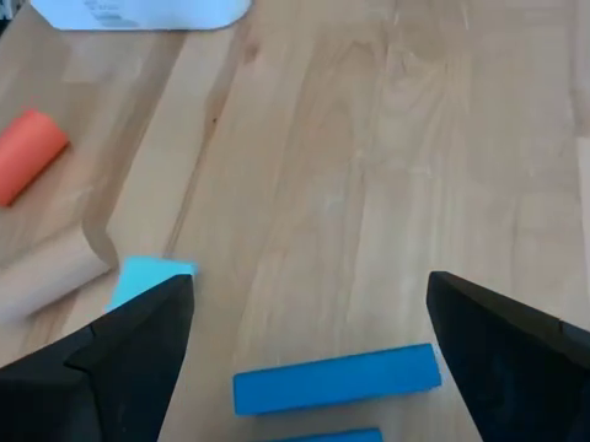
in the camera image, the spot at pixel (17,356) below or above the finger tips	Below.
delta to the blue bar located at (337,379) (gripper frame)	Right: 1.3 cm, down: 5.0 cm and forward: 2.2 cm.
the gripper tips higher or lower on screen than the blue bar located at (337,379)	Higher.
